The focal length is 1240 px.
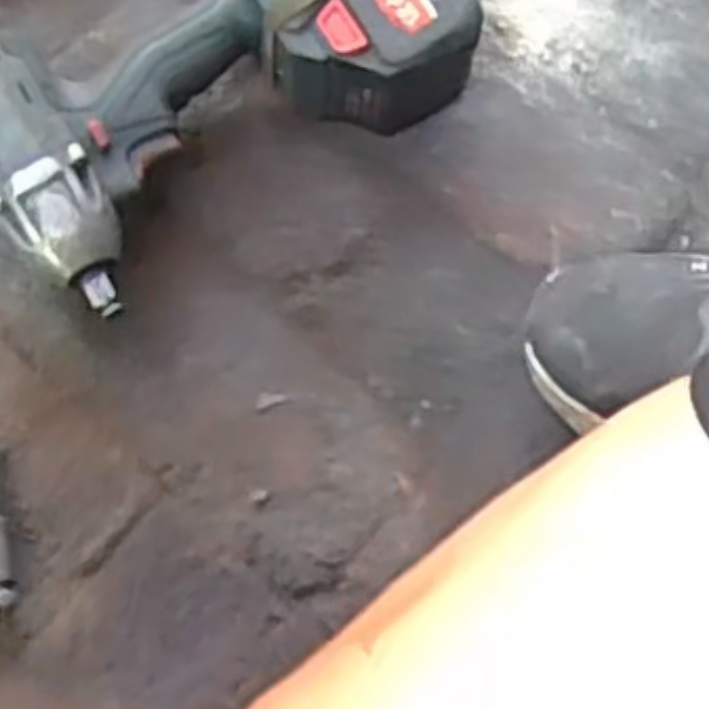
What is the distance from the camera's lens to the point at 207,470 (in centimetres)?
60.5

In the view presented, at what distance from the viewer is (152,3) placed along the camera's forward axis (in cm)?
68.4

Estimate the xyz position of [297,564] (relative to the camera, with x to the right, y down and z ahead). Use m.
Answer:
(-0.028, 0.099, 0.602)

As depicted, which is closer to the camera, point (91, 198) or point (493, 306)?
point (91, 198)

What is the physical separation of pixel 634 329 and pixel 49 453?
0.929 feet

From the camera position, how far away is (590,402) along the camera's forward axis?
593mm

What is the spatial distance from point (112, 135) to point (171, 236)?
63 mm

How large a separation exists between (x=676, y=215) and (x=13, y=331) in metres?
0.352

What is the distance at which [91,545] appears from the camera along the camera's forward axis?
59.1 centimetres

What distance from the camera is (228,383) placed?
61.6 centimetres

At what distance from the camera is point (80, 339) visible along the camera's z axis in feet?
2.017

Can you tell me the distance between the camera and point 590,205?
66.4cm

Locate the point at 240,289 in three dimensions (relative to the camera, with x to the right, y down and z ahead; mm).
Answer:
(-58, -34, 637)

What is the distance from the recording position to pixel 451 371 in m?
0.634

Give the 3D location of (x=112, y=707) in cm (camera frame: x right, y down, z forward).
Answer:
(-11.0, 15.9, 57.6)

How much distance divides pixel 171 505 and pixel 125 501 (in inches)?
0.87

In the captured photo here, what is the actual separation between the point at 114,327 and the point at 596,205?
0.261 m

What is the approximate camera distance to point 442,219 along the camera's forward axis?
25.98 inches

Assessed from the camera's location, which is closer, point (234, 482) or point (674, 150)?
point (234, 482)

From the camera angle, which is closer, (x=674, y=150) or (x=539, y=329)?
(x=539, y=329)

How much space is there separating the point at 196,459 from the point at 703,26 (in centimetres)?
38.0
